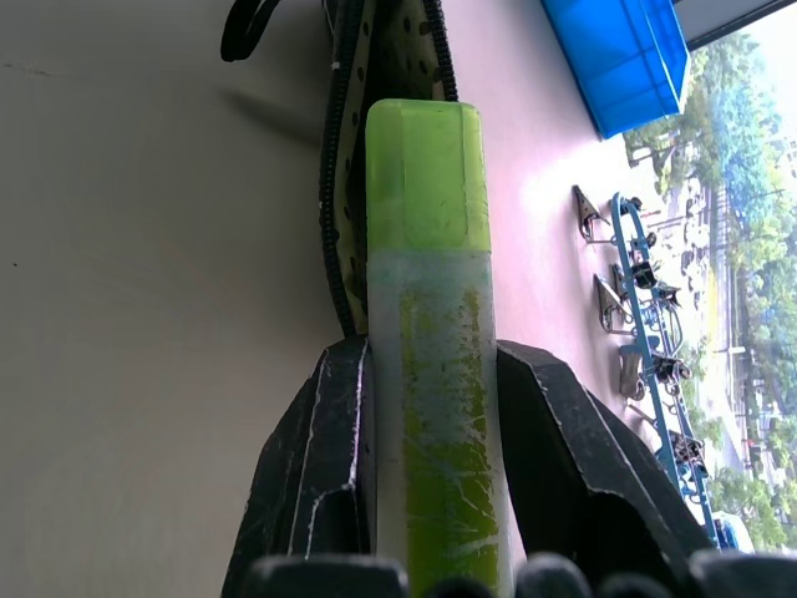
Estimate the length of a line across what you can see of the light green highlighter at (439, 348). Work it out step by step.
True span ≈ 2.2 cm
Opposite edges: (371, 352), (495, 346)
Span in pixels = √((495 - 371)² + (352 - 346)²) = 124 px
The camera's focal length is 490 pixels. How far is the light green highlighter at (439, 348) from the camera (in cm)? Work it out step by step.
Distance = focal length × true span / span in pixels = 490 × 2.2 / 124 = 8.7 cm
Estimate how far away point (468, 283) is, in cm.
8.9
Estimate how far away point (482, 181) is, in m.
0.096
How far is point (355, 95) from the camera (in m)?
0.116
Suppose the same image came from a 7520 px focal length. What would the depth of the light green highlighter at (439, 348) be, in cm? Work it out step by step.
Distance = focal length × true span / span in pixels = 7520 × 2.2 / 124 = 133.4 cm
